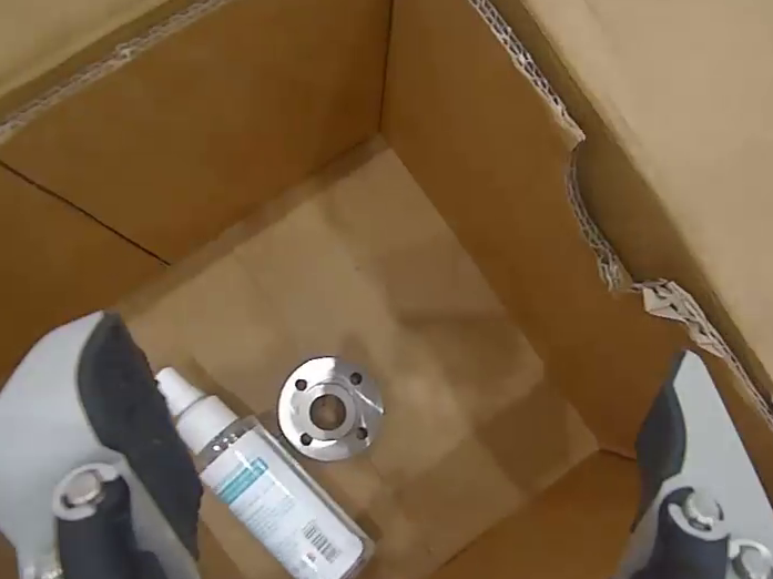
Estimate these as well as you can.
Estimate how far from the lens the box is. No need to be exact. -> I'd estimate 278 mm.
Looking at the round metal flange, how wide is it? No need to be exact. -> Roughly 56 mm.
Find the depth of the round metal flange. No need to be exact. -> Roughly 288 mm from the viewpoint.
Using depth, how far is the box at x=271, y=185 from the round metal flange at x=328, y=407? No need to be exact. -> Around 122 mm, point to point.
